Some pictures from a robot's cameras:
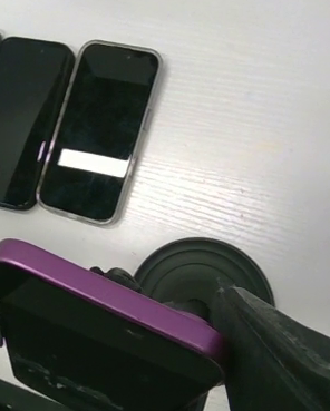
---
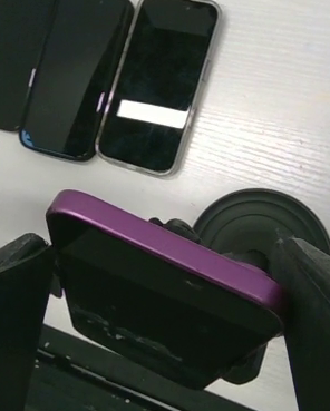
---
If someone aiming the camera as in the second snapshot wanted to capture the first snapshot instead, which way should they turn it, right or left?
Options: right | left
right
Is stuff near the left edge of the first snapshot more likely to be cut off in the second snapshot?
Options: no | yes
no
